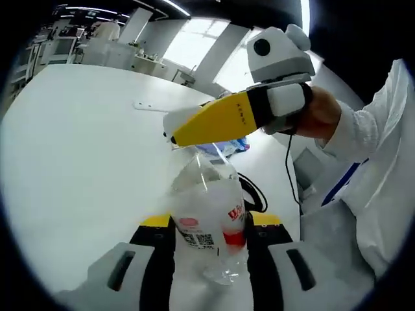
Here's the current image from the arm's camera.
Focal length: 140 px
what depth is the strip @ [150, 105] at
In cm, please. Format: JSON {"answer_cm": 39.6}
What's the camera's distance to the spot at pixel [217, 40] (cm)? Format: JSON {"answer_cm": 249.1}
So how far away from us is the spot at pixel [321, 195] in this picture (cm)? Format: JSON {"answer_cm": 131.7}
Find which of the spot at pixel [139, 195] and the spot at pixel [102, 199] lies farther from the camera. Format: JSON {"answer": "spot at pixel [139, 195]"}
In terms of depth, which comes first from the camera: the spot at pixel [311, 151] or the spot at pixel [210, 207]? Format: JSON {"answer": "spot at pixel [210, 207]"}
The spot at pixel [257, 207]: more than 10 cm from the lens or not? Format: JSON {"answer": true}
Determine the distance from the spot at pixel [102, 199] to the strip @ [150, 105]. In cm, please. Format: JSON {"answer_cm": 35.6}
